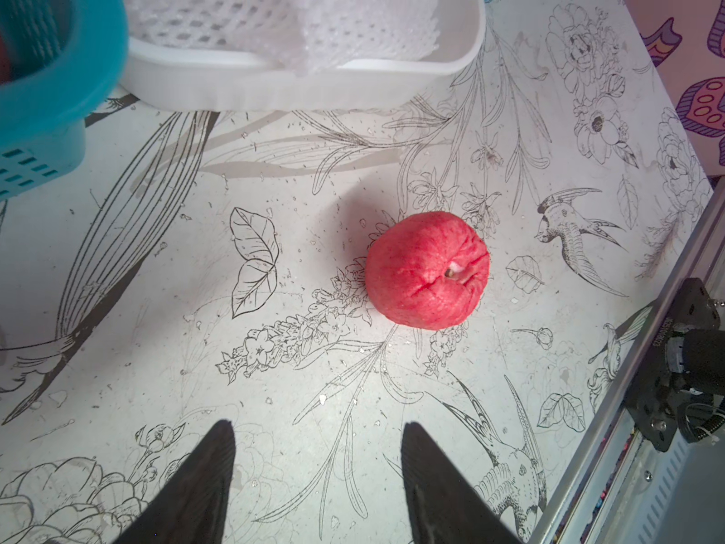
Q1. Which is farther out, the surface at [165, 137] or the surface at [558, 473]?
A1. the surface at [558, 473]

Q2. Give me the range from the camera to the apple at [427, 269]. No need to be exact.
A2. 173 millimetres

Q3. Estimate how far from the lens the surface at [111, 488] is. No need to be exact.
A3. 146 millimetres

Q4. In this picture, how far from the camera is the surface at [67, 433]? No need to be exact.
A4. 138 millimetres

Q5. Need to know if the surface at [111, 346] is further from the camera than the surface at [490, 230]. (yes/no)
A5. no

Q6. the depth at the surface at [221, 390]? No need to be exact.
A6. 176 millimetres

